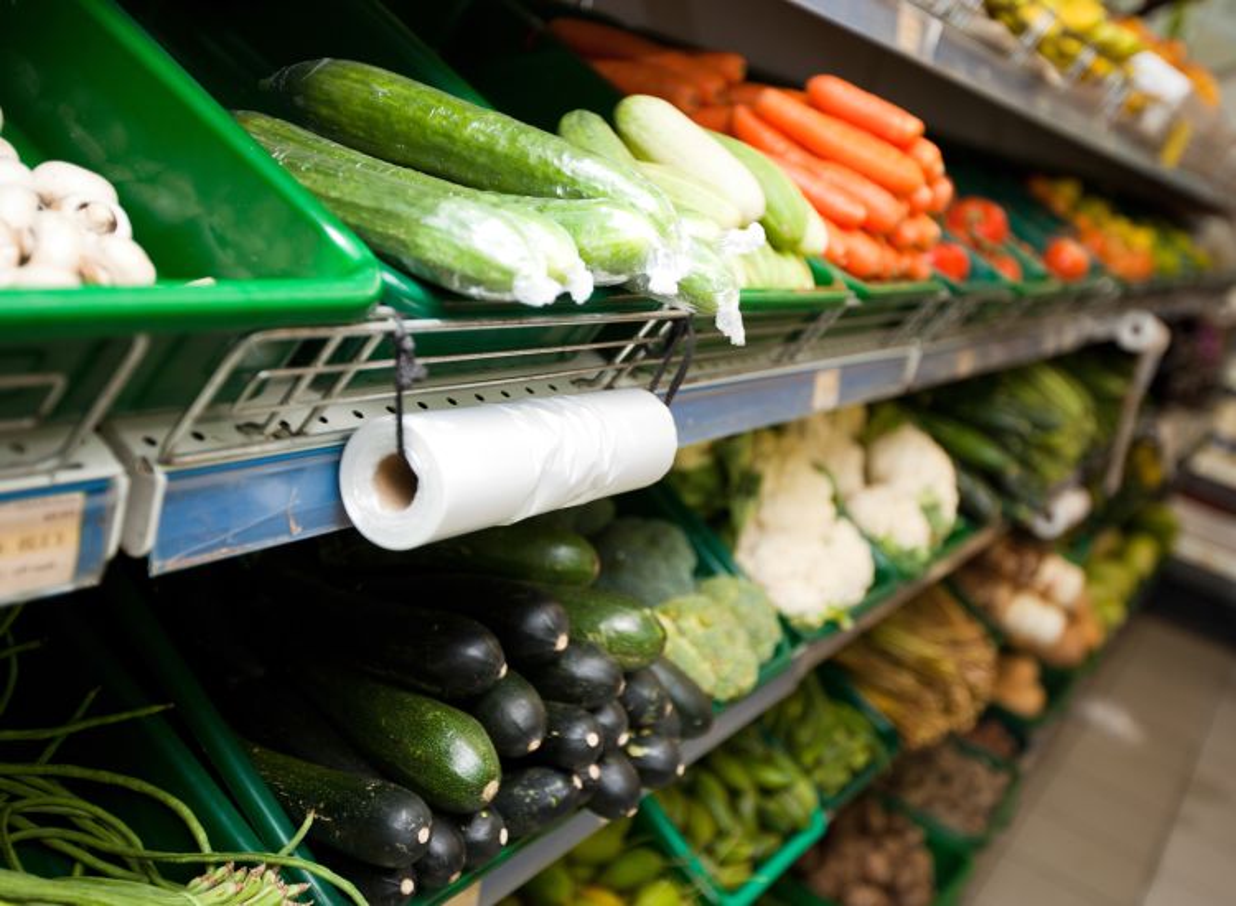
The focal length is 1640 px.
need distance the plastic bag roll near (501, 463) to the spot at pixel (38, 99)
a) 54 centimetres
b) 37 centimetres
c) 25 centimetres
d) 17 centimetres
b

Can you tell how far the dark green zucchini near (480, 555) is from the camera?
a) 126 centimetres
b) 250 centimetres
a

Depth reading at the plastic bag roll near (501, 463)?
a) 45 centimetres
b) 96 centimetres
b

Under 300 centimetres from the camera, the white cauliflower near (917, 473)?
a) Yes
b) No
a

What distance separates the orange carrot near (841, 142) from the camera?
a) 77 centimetres
b) 152 centimetres
c) 590 centimetres
d) 300 centimetres
b

Which of the spot at pixel (839, 570) and the spot at pixel (38, 99) is at the front, depth-wise?
a) the spot at pixel (38, 99)
b) the spot at pixel (839, 570)
a

Along the viewing direction, how far away is the spot at pixel (590, 33)?
a) 88 centimetres
b) 52 centimetres
c) 150 centimetres
d) 31 centimetres
c

Camera distance of the spot at pixel (226, 74)?
a) 121 centimetres
b) 254 centimetres
c) 57 centimetres
a

